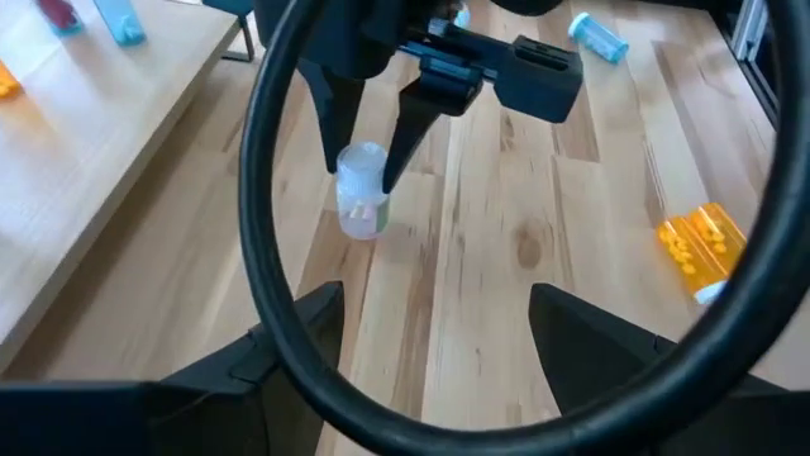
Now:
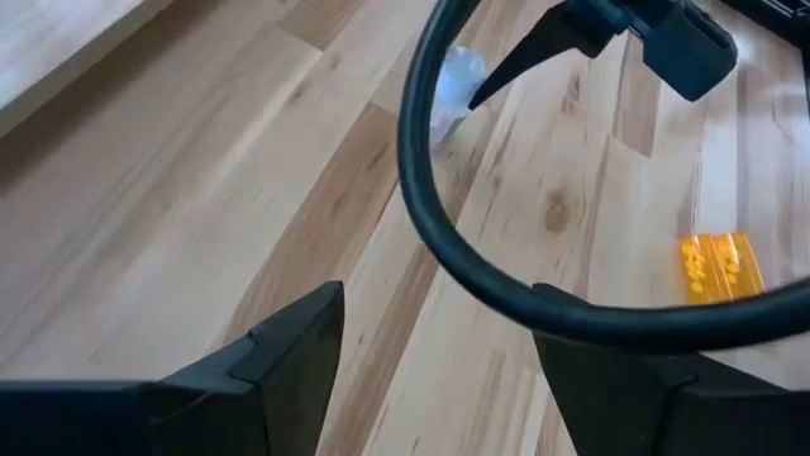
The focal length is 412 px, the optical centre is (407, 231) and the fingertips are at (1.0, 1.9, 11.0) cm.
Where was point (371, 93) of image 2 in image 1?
[322, 203]
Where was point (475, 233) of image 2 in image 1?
[454, 300]
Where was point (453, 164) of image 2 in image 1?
[415, 239]
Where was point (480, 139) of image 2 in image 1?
[433, 206]
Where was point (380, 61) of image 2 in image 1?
[322, 171]
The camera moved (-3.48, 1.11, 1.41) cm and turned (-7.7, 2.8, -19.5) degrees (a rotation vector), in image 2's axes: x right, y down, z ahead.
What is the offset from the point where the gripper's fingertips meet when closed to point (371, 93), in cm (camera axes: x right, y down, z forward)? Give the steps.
Match in image 1: (322, 203)
Lens distortion: small
With the camera's turn undone = (322, 203) rotated by (7.7, -2.8, 19.5) degrees = (323, 116)
Parallax in x = 323 - 371 = -48 px
Pixels from centre = 323 - 407 = -84 px
Depth = (focal length × move right - pixels from centre × move ahead) / parallax = (412 × (-3.48) - (-84) × 1.41) / (-48) = (-1433.76 - (-118.44)) / (-48) = -1315.32 / (-48) = 27.4 cm
Right of the camera = (x - centre x) × depth / focal length = (371 - 407) × 27.4 / 412 = -2.4 cm
Down from the camera = (y - centre y) × depth / focal length = (93 - 231) × 27.4 / 412 = -9.2 cm
From the fingertips = (right, down, depth) - fingertips = (-2.4, -9.2, 27.4) - (1.0, 1.9, 11.0) = (-3.4, -11.1, 16.4) cm
Would closing now pinch that exact spot? no
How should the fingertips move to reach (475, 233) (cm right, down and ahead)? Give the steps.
Match in image 1: (454, 300)
Lens distortion: small
With the camera's turn undone = (454, 300) rotated by (7.7, -2.8, 19.5) degrees = (418, 253)
Parallax in x = 418 - 475 = -57 px
Pixels from centre = 418 - 407 = 11 px
Depth = (focal length × move right - pixels from centre × move ahead) / parallax = (412 × (-3.48) - 11 × 1.41) / (-57) = (-1433.76 - 15.51) / (-57) = -1449.27 / (-57) = 25.4 cm
Right of the camera = (x - centre x) × depth / focal length = (475 - 407) × 25.4 / 412 = 4.2 cm
Down from the camera = (y - centre y) × depth / focal length = (233 - 231) × 25.4 / 412 = 0.1 cm
From the fingertips = (right, down, depth) - fingertips = (4.2, 0.1, 25.4) - (1.0, 1.9, 11.0) = (3.2, -1.8, 14.4) cm
Would closing now pinch that exact spot? no
